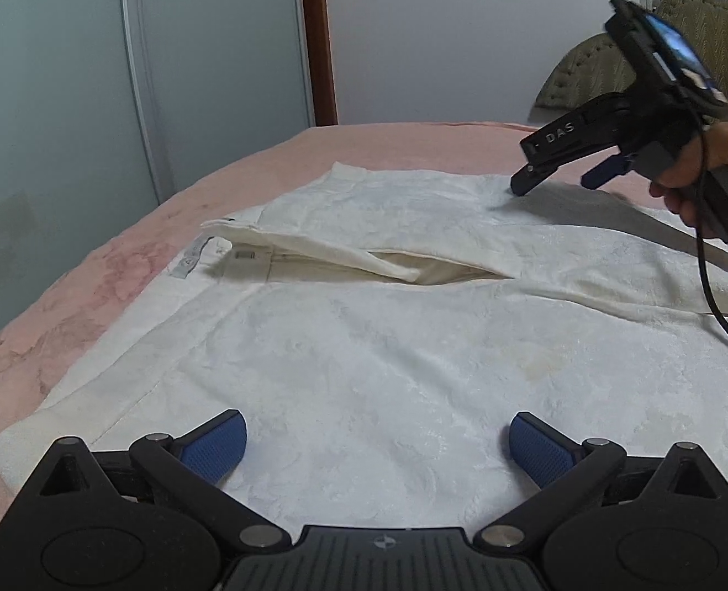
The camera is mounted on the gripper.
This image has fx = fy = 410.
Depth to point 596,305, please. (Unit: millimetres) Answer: 181 mm.
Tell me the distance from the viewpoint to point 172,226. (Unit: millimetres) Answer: 331 mm from the camera.
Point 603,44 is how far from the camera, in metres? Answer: Somewhere near 1.01 m.
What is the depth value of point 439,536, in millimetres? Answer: About 59 mm.
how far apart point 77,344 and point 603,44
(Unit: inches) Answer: Just about 59 in.
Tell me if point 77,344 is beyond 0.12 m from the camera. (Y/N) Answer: Y
